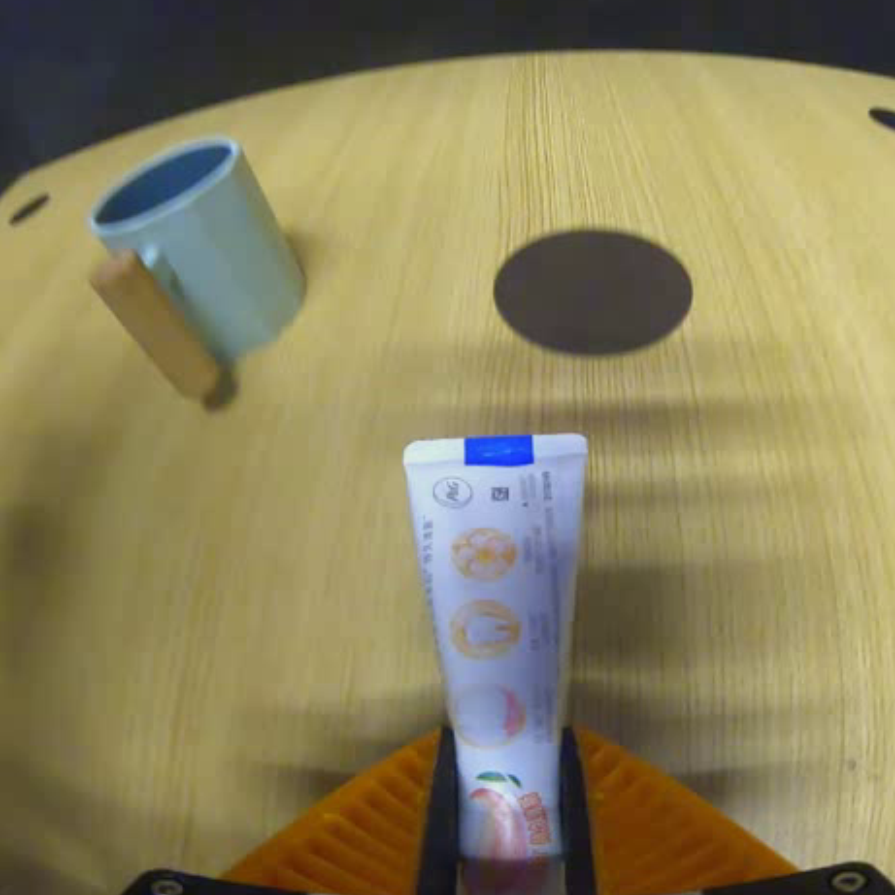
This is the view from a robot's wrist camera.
**Question:** Facing the same way as the lens, would the coaster at (593, 292) be off to your right or left?
**Answer:** Right

**Question:** If the white toothpaste tube is struck on the side facing away from the pale blue cup, which way does it get knocked from the camera's view, left or right?
**Answer:** Left

**Question:** If you cut the photo vertically between the pale blue cup and the white toothpaste tube, would the white toothpaste tube be on the right-hand piece?
**Answer:** Yes

**Question:** If a cord tied at the lens exactly reached the white toothpaste tube, would it be too short for the pale blue cup?
**Answer:** Yes

**Question:** If they were exactly equal in size, which would fill more of the frame: the white toothpaste tube or the pale blue cup?
**Answer:** The white toothpaste tube

**Question:** If air were blown at the coaster at (593, 292) from the outside inward toward the photo's middle, which way would the coaster at (593, 292) be pushed, left or right?
**Answer:** Left

